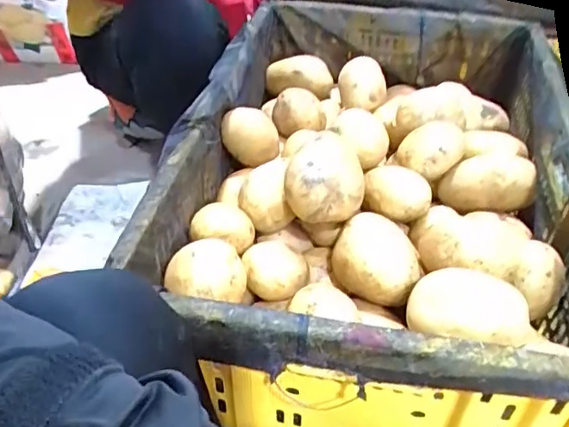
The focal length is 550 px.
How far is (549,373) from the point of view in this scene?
1.133 ft

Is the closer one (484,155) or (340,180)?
(340,180)

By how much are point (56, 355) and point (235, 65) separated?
47.8 centimetres

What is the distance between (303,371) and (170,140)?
26.5cm

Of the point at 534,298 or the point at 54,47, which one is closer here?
the point at 534,298

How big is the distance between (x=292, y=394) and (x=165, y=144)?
0.884 feet

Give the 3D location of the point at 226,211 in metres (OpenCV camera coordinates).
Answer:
(-0.058, -0.002, 0.552)

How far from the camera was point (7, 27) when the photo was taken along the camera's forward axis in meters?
1.422

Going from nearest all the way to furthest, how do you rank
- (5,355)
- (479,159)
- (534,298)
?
1. (5,355)
2. (534,298)
3. (479,159)

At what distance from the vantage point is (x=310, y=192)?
0.505 m

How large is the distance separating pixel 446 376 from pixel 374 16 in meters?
0.590

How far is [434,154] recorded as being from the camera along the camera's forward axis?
0.590 m

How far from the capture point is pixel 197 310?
1.254 ft

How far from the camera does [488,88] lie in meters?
0.825

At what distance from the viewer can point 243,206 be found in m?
0.562

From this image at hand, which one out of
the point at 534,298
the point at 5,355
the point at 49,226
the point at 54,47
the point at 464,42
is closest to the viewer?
the point at 5,355

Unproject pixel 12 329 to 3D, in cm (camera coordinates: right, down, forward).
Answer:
(-11.2, 4.8, 22.7)

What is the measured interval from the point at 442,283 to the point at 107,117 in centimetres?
99.6

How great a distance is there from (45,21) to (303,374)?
1190 millimetres

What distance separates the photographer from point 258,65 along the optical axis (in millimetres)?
702

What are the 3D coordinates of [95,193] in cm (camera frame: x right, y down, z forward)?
(-39.0, -4.2, 113.2)

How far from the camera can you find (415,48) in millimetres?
809
